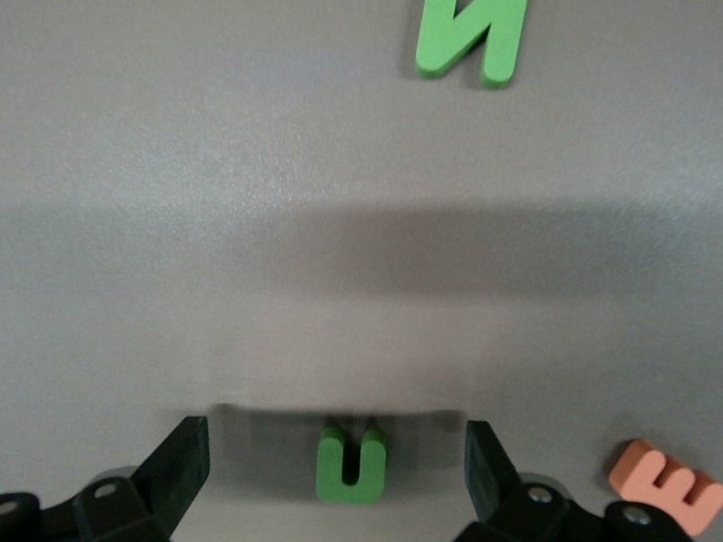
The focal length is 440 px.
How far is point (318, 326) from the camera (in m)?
0.150
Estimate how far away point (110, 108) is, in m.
0.143
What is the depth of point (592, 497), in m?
0.154
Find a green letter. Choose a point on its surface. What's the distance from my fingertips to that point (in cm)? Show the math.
Where the fingertips would meet: at (337, 441), depth ≈ 16.4 cm
Green letter: at (447, 36), depth ≈ 13.0 cm
Forward = object depth − fingertip depth = 13.0 − 16.4 = -3.4 cm
Right of the fingertips ≈ 3.5 cm
Down from the fingertips ≈ -13.4 cm
Distance = √(forward² + right² + down²) = √((-3.4)² + 3.5² + (-13.4)²) = 14.3 cm
